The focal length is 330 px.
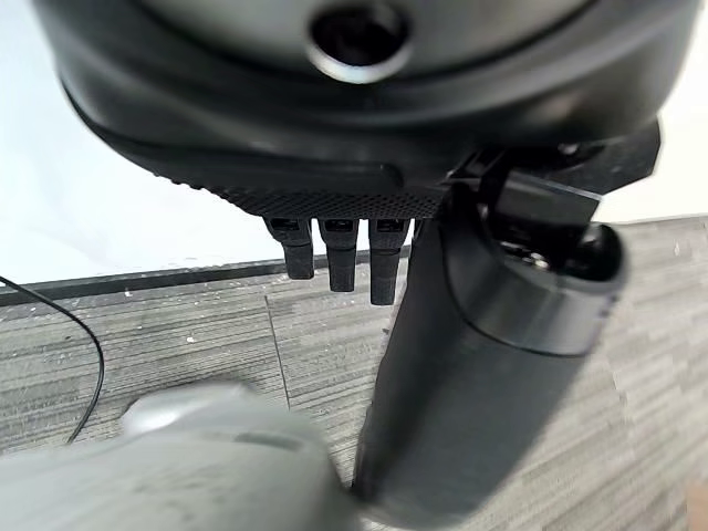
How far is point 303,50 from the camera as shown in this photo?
4.3cm

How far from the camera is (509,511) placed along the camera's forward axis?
29.95 inches

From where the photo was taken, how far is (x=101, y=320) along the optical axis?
20.39 inches

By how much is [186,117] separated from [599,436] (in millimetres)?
1251

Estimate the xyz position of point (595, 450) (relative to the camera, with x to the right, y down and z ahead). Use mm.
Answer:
(638, 488, 956)

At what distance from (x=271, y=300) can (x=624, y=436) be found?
45.33 inches

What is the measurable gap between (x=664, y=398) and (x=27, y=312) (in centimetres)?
176.5

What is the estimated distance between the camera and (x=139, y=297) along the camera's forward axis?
0.54 m

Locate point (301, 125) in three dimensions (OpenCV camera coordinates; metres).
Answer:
(-0.010, -0.022, 0.049)

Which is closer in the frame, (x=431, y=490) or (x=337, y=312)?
(x=431, y=490)

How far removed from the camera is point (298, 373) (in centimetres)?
63.3

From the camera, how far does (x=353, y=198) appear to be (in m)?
0.08

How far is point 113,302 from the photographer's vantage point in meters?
0.53

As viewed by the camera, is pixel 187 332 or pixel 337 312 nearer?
pixel 187 332

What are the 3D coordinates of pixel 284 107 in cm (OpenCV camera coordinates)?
(-1.2, -2.4, 4.8)

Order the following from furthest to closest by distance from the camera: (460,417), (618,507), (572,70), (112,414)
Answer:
(618,507)
(112,414)
(460,417)
(572,70)

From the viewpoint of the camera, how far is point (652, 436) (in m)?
1.14

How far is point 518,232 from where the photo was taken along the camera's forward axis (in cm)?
6.1

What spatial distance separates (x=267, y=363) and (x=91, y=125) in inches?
23.70

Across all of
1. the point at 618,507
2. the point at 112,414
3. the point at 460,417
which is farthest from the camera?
the point at 618,507

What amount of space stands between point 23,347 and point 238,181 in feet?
2.09

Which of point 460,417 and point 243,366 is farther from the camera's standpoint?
point 243,366

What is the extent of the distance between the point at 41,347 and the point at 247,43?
2.131 ft
